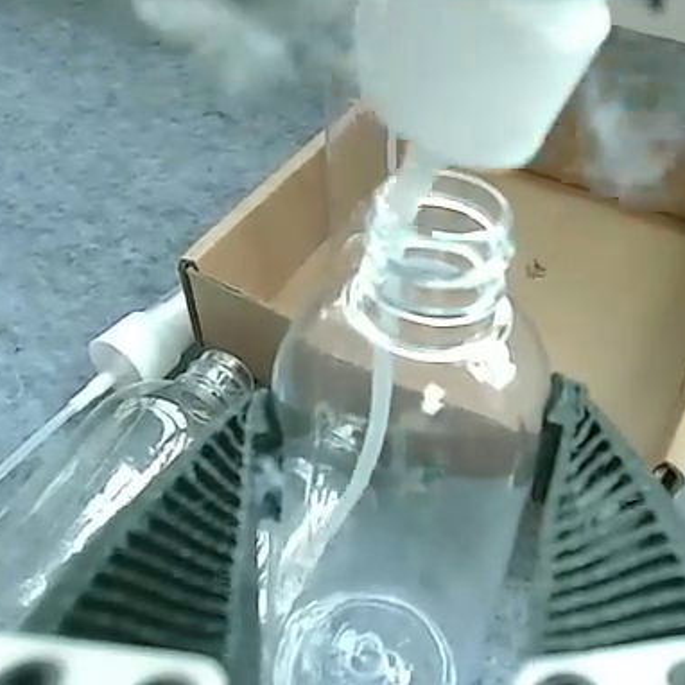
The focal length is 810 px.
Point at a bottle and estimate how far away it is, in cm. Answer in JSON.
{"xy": [411, 384], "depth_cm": 11.1}
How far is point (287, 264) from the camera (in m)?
0.29
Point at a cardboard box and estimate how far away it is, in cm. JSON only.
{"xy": [635, 294], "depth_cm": 29.7}
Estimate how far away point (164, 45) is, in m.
0.42
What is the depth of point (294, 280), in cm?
29.3
